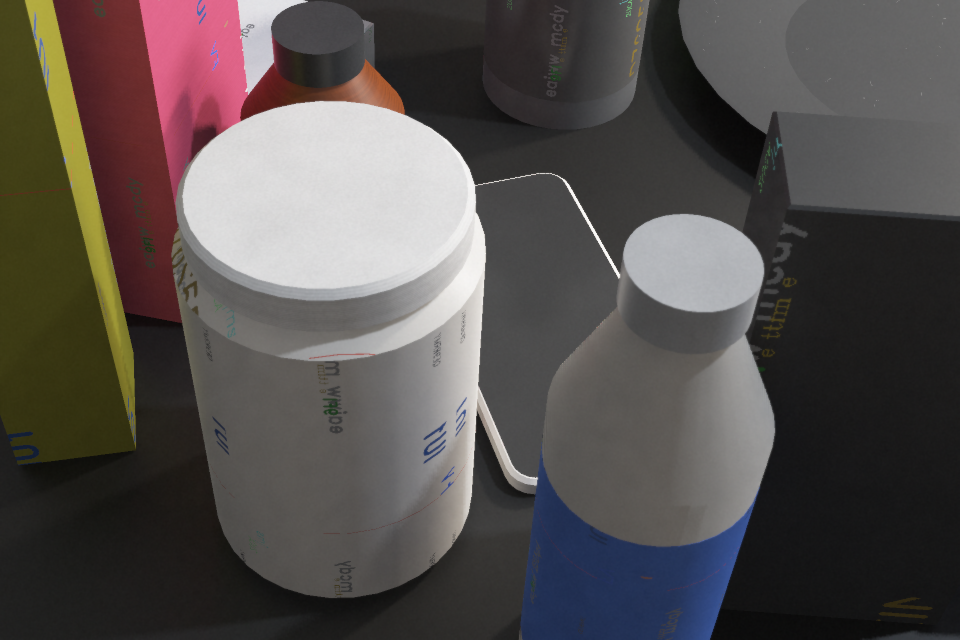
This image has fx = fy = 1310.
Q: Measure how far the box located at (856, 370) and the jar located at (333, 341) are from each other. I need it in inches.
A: 5.1 inches
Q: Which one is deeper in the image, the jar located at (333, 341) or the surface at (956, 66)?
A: the surface at (956, 66)
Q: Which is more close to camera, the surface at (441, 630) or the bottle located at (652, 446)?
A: the bottle located at (652, 446)
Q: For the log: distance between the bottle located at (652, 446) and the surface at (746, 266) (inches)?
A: 1.8 inches
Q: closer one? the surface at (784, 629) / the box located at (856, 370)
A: the box located at (856, 370)
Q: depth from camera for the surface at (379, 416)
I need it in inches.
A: 13.5 inches
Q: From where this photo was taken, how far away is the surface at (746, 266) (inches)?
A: 11.0 inches
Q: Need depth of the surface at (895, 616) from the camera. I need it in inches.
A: 16.1 inches
